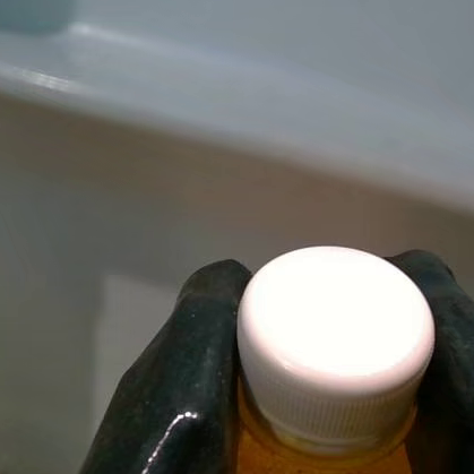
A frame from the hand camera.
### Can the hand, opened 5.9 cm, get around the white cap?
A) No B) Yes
B

